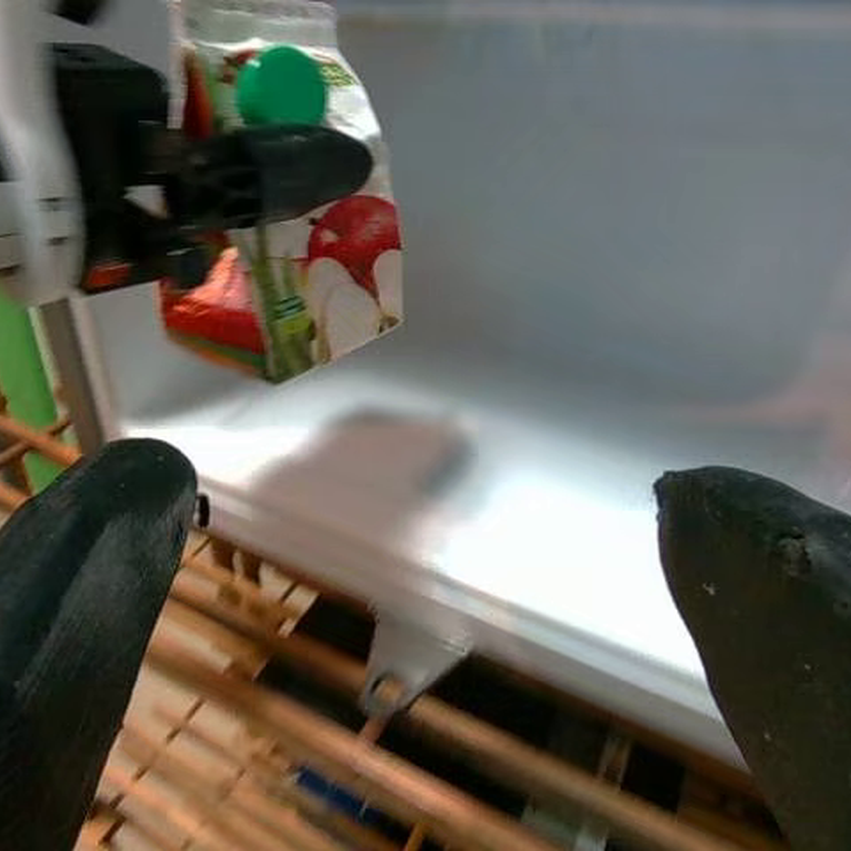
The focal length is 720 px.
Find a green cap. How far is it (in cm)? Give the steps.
Pixel: (281, 89)
Opposite edges: (281, 46), (281, 123)
Span in the image = 123 - 46 = 77 px
Physical span ~ 2.4 cm
Distance from the camera = focal length * physical span / span in the image = 720 * 2.4 / 77 = 22.4 cm
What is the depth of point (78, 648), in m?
0.066
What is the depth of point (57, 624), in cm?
6.3
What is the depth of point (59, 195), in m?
0.168
